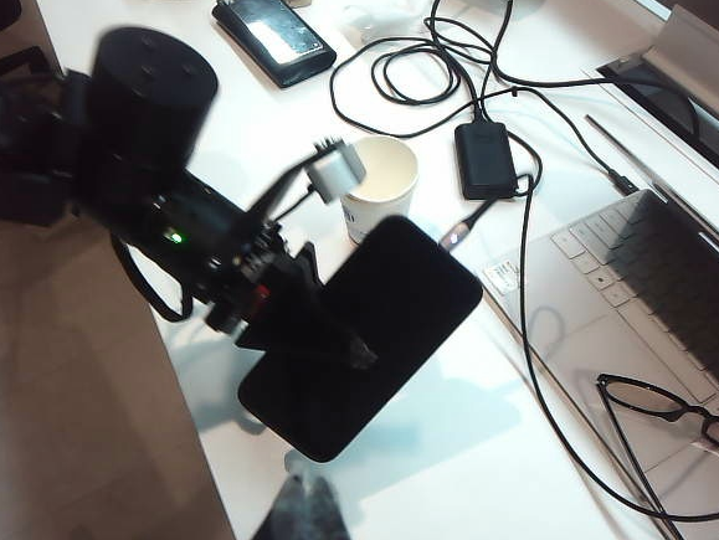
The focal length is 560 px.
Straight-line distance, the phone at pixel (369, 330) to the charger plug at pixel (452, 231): 17.6 centimeters.
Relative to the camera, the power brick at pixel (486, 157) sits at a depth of 57.2 centimeters.
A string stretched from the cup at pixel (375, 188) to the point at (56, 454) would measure 106.9 centimeters.
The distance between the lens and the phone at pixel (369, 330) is 37.1 centimeters.
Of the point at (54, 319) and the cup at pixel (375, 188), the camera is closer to the cup at pixel (375, 188).
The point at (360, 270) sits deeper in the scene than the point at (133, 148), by 7.6 centimeters.
